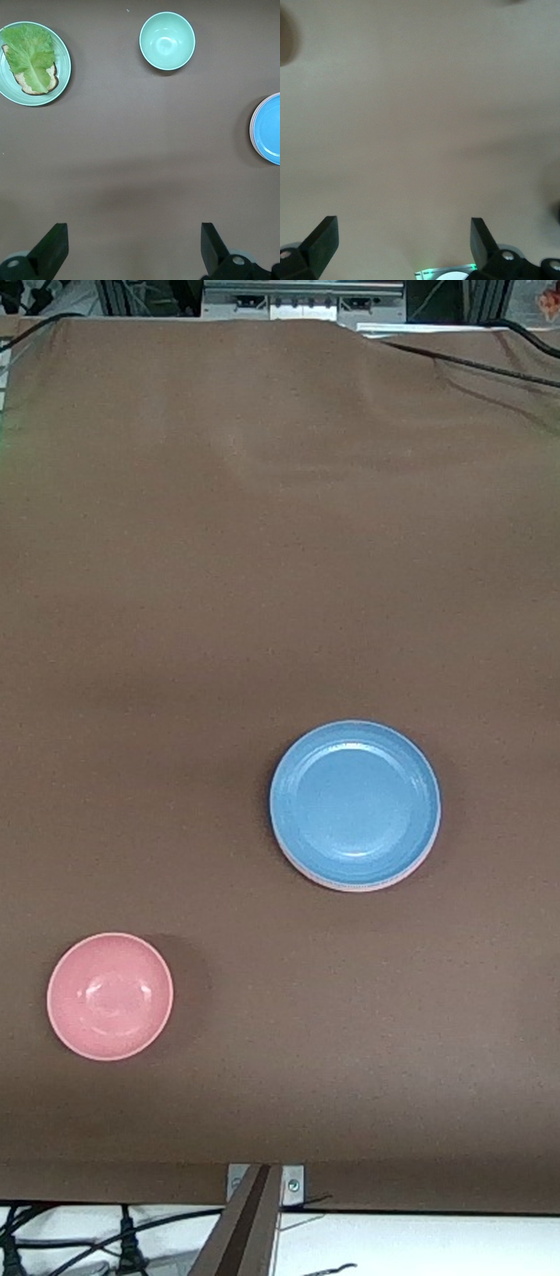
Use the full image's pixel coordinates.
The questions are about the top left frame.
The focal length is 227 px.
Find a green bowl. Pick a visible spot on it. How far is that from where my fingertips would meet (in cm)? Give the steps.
Where the fingertips would meet: pixel (135, 228), depth: about 16.4 cm
Green bowl: pixel (166, 41), depth: about 57.6 cm
Ahead = object depth - fingertip depth = 57.6 - 16.4 = 41.2 cm
Right of the fingertips: about 5.4 cm
Down from the fingertips: about -32.2 cm
Total distance = sqrt(ahead^2 + right^2 + down^2) = sqrt(41.2^2 + 5.4^2 + (-32.2)^2) = 52.6 cm
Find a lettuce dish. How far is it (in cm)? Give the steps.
Location: (28, 63)
Edge pixels: (24, 22), (32, 105)
Span in pixels = sqrt((32 - 24)^2 + (105 - 22)^2) = 83 px
Physical span: about 20.0 cm
Depth = focal length * physical span / span in pixels = 227 * 20.0 / 83 = 54.7 cm
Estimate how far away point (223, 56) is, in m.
0.60
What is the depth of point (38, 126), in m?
0.59
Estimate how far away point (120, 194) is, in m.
0.63
